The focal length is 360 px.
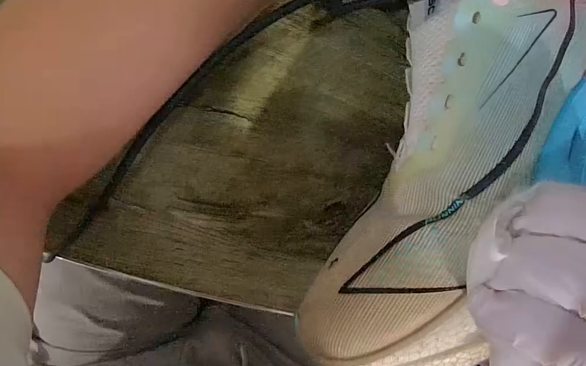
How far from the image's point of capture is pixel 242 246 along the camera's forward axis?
0.216m

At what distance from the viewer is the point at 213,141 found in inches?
7.83

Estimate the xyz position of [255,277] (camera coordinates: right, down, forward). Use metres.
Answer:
(-0.023, 0.059, 0.222)

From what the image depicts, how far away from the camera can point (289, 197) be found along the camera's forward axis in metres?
0.213

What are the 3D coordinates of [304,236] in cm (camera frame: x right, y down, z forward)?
(0.7, 3.3, 22.0)

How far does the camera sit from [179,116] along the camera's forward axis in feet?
0.630

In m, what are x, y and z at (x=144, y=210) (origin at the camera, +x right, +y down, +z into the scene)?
(-0.087, 0.015, 0.201)

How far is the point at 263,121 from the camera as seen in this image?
0.201 m

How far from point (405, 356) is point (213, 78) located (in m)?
0.165

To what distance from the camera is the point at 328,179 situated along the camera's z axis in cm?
21.4

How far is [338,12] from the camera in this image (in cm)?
19.2

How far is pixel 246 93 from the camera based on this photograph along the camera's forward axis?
19.6cm

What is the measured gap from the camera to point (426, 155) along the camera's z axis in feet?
0.439
